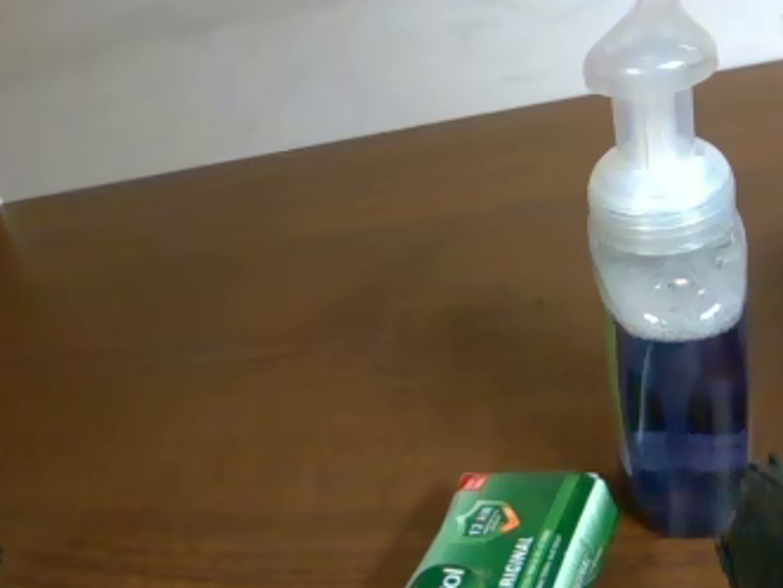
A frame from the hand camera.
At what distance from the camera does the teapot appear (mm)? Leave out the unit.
not in frame
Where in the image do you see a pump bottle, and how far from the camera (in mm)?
(668, 322), 218mm
